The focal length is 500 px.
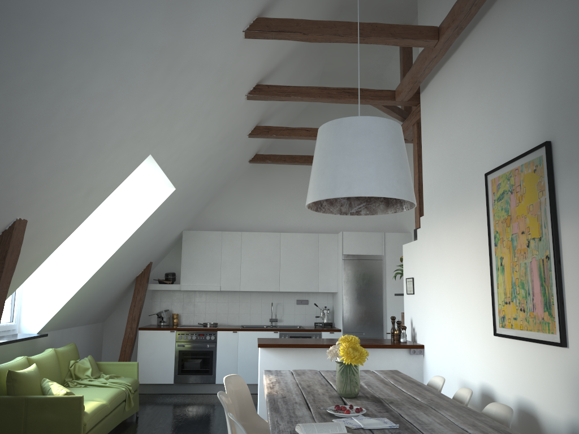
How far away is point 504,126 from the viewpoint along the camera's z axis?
3.53 metres

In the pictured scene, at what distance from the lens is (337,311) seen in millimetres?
7688

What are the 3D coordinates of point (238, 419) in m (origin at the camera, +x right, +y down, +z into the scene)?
(-0.37, 1.47, 3.64)

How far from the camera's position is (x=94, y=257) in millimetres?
5573

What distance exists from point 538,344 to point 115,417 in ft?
12.7

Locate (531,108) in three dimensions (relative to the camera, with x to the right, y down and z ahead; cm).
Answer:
(154, -69, 319)

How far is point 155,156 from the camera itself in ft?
14.7

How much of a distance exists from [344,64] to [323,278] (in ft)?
10.6

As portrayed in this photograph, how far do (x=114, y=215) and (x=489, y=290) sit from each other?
4.01 meters

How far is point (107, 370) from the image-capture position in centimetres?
580

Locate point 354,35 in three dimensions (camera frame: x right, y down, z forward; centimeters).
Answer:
(53, -148, 410)

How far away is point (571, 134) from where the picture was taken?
2767 mm

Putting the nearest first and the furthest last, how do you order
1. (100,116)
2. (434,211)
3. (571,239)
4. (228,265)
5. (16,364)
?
1. (571,239)
2. (100,116)
3. (16,364)
4. (434,211)
5. (228,265)

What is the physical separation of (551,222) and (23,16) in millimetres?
2865

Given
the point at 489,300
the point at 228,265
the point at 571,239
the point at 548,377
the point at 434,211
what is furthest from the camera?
the point at 228,265

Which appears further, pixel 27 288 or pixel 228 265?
pixel 228 265

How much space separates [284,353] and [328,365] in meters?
0.46

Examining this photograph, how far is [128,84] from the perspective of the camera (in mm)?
3181

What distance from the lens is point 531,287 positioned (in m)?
3.09

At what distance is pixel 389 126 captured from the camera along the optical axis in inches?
119

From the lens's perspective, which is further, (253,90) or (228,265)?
(228,265)

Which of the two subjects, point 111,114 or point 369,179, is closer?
point 369,179

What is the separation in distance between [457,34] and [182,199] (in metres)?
3.75
